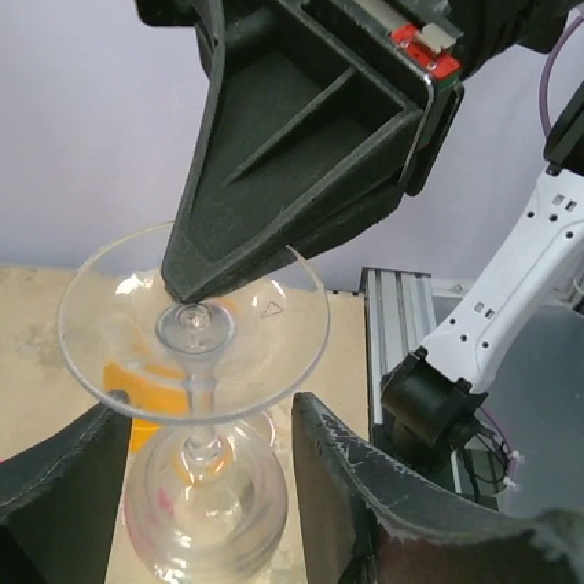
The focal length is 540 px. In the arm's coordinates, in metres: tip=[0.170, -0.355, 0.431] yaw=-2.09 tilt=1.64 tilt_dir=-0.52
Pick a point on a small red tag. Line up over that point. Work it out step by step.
Small red tag: at (429, 43)
Spot straight below the gripper: (211, 405)
Gap right in the image ≈ 0.060 m
Gap up in the image ≈ 0.058 m
Image right, in the arm's axes = (cos(yaw), sin(yaw)) = (cos(-2.09), sin(-2.09)) = (-0.496, -0.868)
Image up, in the arm's axes = (-sin(yaw), cos(yaw)) = (0.868, -0.496)
Move = gap right × image right + gap up × image up = 0.060 × (-0.496, -0.868) + 0.058 × (0.868, -0.496) = (0.021, -0.081) m
Target = tip + move = (0.170, -0.355) + (0.021, -0.081) = (0.191, -0.436) m
Distance to move = √(0.021² + (-0.081)²) = 0.084 m
Already lined up (within 0.02 m)? 0.084 ≥ 0.02, so no
